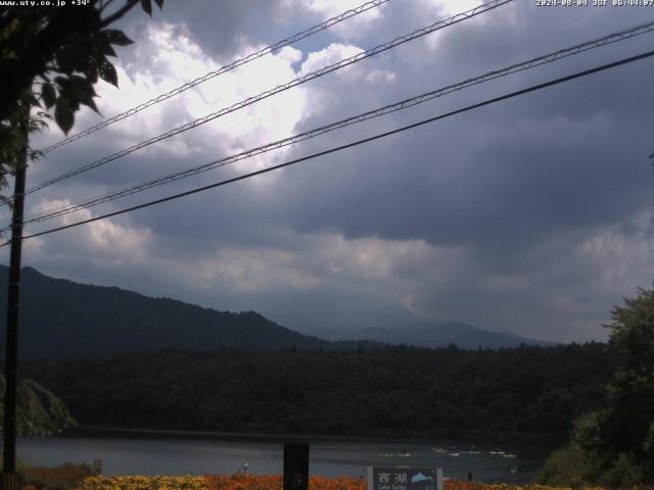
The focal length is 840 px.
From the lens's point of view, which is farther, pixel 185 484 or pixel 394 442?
pixel 394 442

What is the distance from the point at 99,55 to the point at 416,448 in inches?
2430

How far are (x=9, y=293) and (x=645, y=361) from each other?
1465 centimetres

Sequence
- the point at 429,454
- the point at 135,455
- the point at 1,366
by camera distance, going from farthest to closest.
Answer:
the point at 429,454, the point at 135,455, the point at 1,366

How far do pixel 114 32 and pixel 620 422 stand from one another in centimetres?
1878

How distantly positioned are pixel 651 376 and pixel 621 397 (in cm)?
100

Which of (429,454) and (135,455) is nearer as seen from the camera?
(135,455)

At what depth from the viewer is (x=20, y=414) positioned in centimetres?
1892

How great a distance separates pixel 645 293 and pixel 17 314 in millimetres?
15328

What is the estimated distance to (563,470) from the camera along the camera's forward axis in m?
22.0

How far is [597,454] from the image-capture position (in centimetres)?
2077

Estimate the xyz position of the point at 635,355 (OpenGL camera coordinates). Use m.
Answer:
(7.45, -2.68, -20.22)

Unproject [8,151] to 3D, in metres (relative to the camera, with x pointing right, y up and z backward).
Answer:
(-2.50, 0.74, -6.58)

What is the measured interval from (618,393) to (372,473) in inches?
472

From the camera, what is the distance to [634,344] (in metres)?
20.2

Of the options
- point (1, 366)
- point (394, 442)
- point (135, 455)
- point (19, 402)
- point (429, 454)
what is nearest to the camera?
point (19, 402)

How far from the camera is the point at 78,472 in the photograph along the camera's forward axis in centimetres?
2102

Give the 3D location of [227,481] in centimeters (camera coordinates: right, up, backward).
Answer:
(-197, -467, -1652)

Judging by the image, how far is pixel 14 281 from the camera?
60.0 ft

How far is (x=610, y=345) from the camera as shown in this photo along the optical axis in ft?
71.1

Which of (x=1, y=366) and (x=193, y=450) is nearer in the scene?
(x=1, y=366)

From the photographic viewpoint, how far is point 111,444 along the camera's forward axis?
5712 cm

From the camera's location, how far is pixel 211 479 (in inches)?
673
